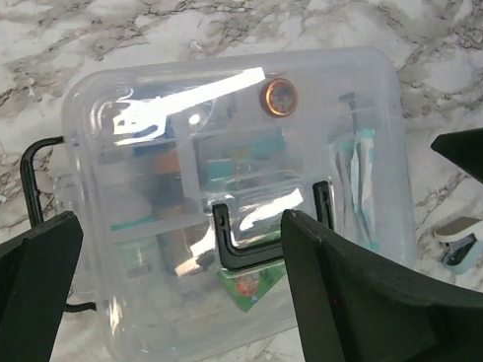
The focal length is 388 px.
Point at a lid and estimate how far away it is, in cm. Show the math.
Position in the image: (205, 126)
Endpoints: (214, 60), (247, 342)
Span in pixels = √((247 − 214)² + (342 − 60)²) = 284 px
True span ≈ 16.8 cm
Depth = focal length × true span ÷ span in pixels = 388 × 16.8 ÷ 284 = 23.0 cm
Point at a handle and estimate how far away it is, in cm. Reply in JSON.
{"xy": [252, 257], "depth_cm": 22.4}
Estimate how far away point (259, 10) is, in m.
0.372
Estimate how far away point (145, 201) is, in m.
0.205
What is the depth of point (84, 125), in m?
0.193
